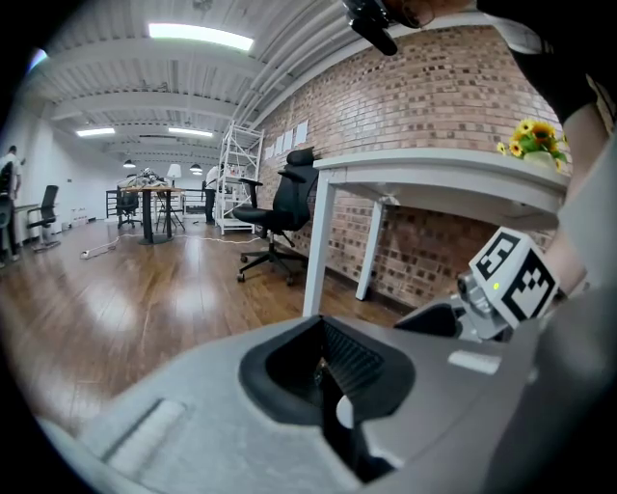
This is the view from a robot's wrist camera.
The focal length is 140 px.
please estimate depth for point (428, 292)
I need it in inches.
27.0 inches
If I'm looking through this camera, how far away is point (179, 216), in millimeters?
2855 millimeters
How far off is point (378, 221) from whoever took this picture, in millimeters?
851 millimeters
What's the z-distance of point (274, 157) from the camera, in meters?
1.891 meters
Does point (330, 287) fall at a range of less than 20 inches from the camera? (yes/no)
no
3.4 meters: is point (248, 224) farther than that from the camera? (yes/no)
no
